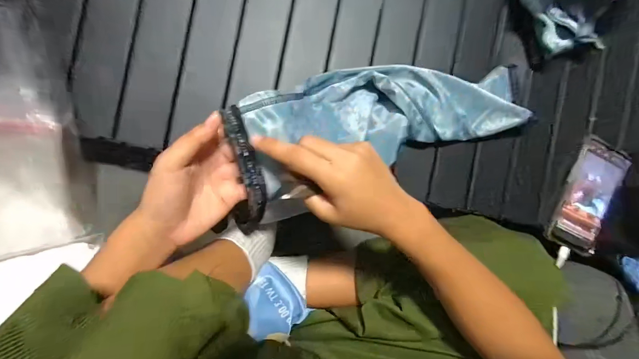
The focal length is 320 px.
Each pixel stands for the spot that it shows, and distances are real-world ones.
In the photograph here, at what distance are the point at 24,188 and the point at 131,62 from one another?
0.190m

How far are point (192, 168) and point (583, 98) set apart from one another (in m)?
0.560

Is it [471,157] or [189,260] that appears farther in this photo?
[471,157]

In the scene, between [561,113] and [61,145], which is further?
[561,113]

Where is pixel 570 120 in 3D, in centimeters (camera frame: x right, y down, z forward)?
(37.0, -8.7, 47.4)

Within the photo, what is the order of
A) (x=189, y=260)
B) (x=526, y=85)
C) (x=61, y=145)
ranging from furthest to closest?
(x=526, y=85), (x=61, y=145), (x=189, y=260)

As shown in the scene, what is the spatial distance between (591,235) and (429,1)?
0.409m

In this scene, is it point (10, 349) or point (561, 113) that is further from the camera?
point (561, 113)

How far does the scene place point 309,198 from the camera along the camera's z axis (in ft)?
0.923

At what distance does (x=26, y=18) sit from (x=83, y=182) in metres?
0.183

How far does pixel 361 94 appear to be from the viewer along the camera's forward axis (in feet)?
1.374

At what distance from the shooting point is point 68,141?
1.170 ft

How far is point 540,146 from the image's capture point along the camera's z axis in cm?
47.3

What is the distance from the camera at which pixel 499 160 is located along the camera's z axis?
0.468 meters

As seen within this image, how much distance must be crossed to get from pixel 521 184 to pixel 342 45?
1.085 feet

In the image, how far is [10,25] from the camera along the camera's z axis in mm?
329

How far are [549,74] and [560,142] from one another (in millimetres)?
105

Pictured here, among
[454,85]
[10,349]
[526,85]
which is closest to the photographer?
[10,349]

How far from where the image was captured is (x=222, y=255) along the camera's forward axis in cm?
34.6

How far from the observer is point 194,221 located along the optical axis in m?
0.283

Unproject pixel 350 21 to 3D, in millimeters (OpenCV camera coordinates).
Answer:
(41, -210, 423)

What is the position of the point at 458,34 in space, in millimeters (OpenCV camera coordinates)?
(198, -206, 456)

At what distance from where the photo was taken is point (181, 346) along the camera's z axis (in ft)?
0.568
